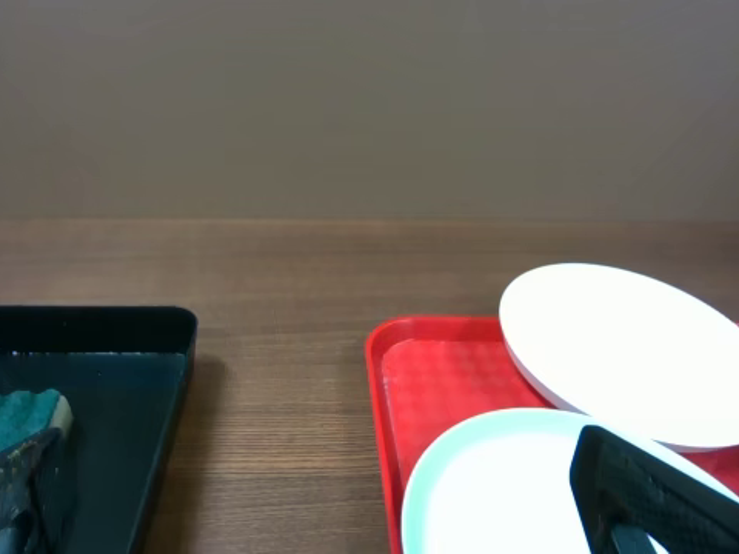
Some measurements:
- closer one (pixel <541, 203>, pixel <733, 345>): pixel <733, 345>
- real distance pixel <288, 213> to pixel <565, 28>: 36.3 cm
- range pixel <479, 431> to pixel <376, 163>: 37.2 cm
- more distant: pixel <327, 523> or pixel <479, 431>: pixel <479, 431>
- depth reading for pixel <288, 213>: 61.5 cm
- Euclidean pixel <327, 523>–pixel <541, 203>: 50.3 cm
